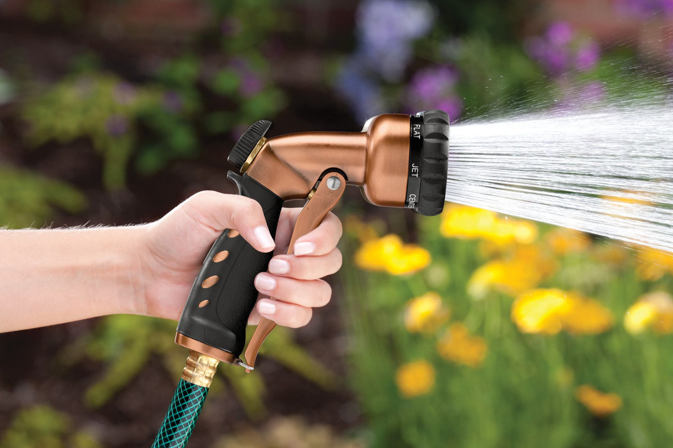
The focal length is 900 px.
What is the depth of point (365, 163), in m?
0.493
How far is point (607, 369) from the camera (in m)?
0.737
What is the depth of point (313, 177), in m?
0.503
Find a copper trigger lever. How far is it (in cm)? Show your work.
Location: (301, 228)
Opposite edges: (245, 370), (334, 171)
Size in pixels = sqrt((334 - 245)^2 + (370 - 171)^2) = 218 px
Real size ≈ 12.4 cm
Distance from the camera = focal length * real size / size in pixels = 900 * 12.4 / 218 = 51.2 cm
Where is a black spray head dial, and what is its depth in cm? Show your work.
Location: (427, 161)
Opposite edges: (425, 214), (432, 109)
Size in pixels = sqrt((432 - 425)^2 + (214 - 109)^2) = 105 px
Real size ≈ 5.7 cm
Distance from the camera = focal length * real size / size in pixels = 900 * 5.7 / 105 = 48.9 cm
